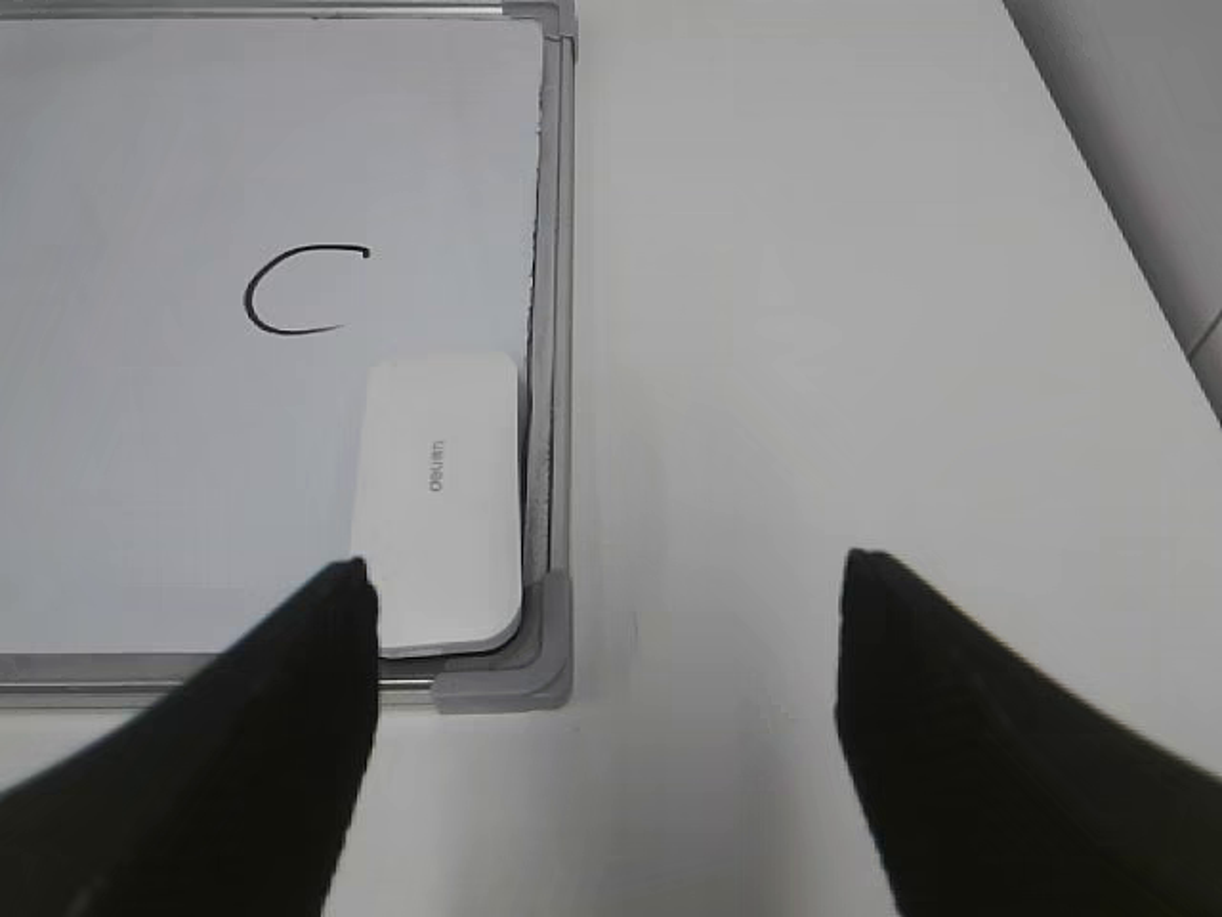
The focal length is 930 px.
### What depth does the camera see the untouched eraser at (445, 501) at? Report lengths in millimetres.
353 millimetres

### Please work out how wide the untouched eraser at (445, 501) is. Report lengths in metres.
0.065 metres

